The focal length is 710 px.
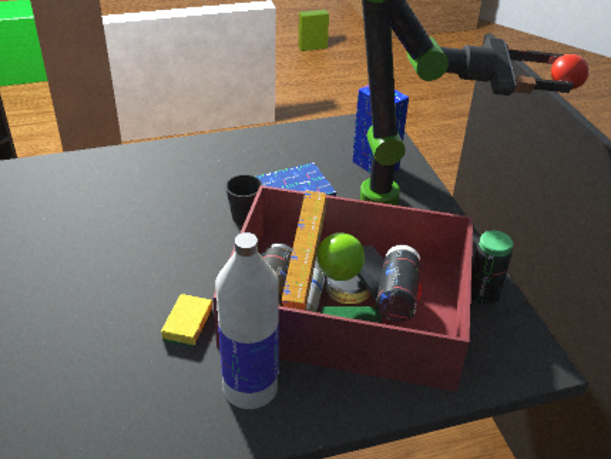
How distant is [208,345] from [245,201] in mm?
315

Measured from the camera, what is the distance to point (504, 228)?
1832 mm

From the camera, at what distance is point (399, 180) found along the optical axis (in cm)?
158.0

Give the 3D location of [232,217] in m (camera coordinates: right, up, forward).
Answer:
(-0.148, 0.025, 1.450)

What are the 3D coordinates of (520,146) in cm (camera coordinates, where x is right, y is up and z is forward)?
(51.2, 19.9, 169.0)

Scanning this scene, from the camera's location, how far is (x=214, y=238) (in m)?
1.42

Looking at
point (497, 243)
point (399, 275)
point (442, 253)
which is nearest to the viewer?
point (399, 275)

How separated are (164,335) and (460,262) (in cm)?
56.1

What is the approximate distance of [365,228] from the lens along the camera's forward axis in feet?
4.47

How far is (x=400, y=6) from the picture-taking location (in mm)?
1226

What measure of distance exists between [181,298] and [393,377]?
15.34 inches

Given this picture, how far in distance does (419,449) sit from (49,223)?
46.85 inches

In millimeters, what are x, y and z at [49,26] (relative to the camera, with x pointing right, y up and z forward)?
(-709, 561, 1938)

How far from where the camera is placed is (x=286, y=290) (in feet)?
3.76

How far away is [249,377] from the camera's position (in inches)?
42.05

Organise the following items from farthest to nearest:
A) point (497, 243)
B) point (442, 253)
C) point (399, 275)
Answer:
point (442, 253) > point (497, 243) > point (399, 275)

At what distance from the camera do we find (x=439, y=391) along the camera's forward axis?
1.16 m

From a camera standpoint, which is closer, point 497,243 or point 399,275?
point 399,275

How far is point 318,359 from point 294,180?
0.48m

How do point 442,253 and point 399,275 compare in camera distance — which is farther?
point 442,253

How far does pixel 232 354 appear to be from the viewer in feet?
3.42

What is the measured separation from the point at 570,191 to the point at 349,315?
24.46 inches
